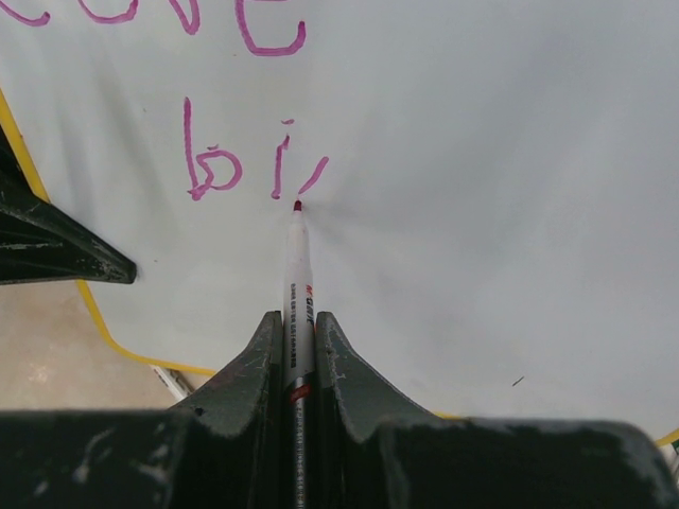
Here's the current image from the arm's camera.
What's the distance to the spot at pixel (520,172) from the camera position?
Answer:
164mm
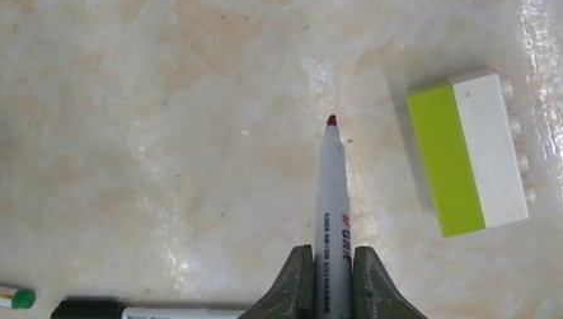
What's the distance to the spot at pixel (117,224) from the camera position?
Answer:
302mm
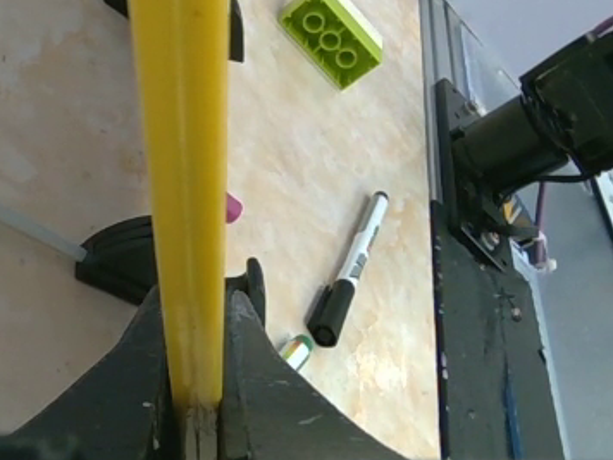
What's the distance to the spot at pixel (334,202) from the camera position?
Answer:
413mm
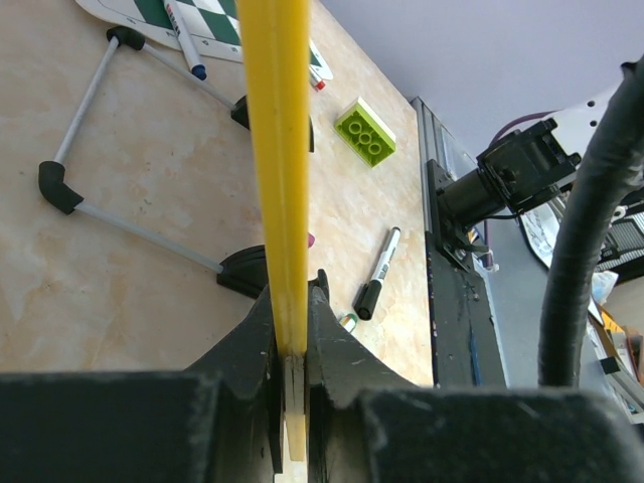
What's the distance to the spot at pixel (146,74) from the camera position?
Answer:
282mm
